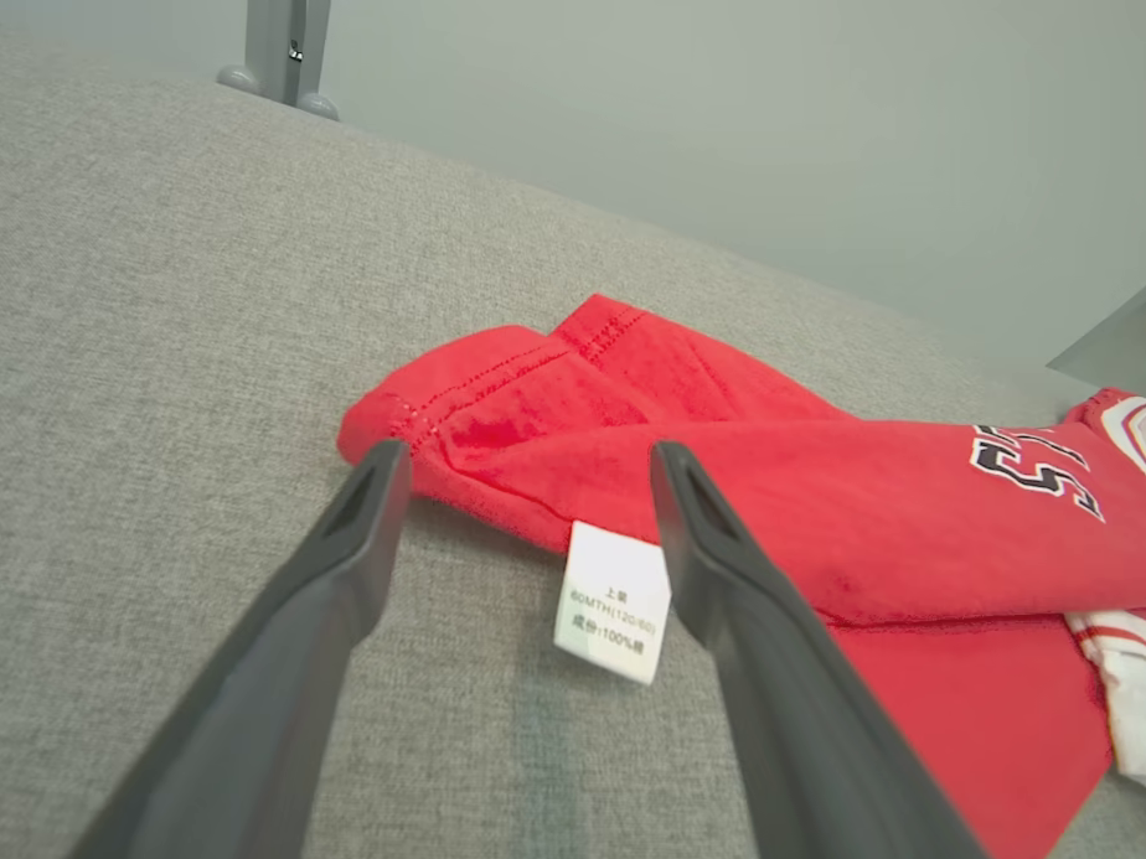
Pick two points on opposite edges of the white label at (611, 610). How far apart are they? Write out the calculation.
True size: about 2.9 cm
Edges: (600, 665), (627, 537)
Size in pixels = sqrt((627 - 600)^2 + (665 - 537)^2) = 131 px
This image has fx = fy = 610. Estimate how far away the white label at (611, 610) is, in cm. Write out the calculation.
Distance = focal length * true size / size in pixels = 610 * 2.9 / 131 = 13.5 cm
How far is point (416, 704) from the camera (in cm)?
11.6
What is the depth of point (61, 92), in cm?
21.2
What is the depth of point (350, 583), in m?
0.077
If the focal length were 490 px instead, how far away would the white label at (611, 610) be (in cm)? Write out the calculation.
Distance = focal length * true size / size in pixels = 490 * 2.9 / 131 = 10.8 cm
